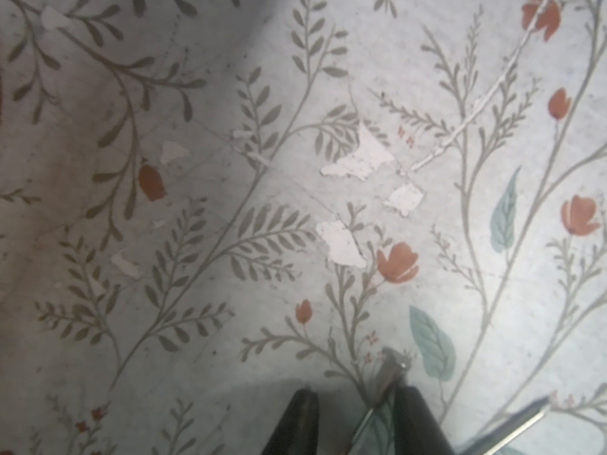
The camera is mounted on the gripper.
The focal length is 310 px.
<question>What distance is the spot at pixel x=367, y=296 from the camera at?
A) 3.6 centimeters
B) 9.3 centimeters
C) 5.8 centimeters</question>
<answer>B) 9.3 centimeters</answer>
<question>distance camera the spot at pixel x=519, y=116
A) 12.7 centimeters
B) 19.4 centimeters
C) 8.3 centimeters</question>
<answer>C) 8.3 centimeters</answer>
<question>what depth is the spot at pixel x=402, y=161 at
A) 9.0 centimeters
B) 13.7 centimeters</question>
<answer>A) 9.0 centimeters</answer>
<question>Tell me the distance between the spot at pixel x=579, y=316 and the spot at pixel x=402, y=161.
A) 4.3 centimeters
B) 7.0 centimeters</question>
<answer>B) 7.0 centimeters</answer>
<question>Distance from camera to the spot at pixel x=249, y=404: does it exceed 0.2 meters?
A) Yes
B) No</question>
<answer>B) No</answer>
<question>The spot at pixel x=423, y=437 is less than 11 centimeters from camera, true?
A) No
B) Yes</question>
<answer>B) Yes</answer>
